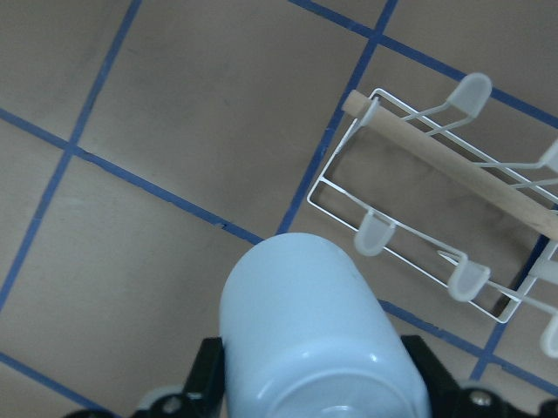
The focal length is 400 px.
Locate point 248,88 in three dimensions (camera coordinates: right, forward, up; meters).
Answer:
(-0.037, 0.414, 0.121)

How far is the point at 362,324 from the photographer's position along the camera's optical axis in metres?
0.13

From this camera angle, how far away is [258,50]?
0.41 metres

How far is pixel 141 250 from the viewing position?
42.4 cm

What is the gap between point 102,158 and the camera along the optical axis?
425 mm

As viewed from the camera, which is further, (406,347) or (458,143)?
(458,143)

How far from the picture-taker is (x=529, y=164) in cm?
39.5

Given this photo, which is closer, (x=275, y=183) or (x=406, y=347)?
(x=406, y=347)

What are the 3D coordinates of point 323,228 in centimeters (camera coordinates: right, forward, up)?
(4.1, 41.2, -2.3)

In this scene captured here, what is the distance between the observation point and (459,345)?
0.40m

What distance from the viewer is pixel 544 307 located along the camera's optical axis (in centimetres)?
39.7

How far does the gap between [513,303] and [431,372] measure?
333mm

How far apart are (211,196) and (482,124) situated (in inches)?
11.11

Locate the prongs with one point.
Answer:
[376,234]

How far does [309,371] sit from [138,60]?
398mm

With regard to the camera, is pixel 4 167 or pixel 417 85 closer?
pixel 417 85

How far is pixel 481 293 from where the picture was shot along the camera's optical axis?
1.318 ft

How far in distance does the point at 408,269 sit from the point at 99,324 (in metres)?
0.33
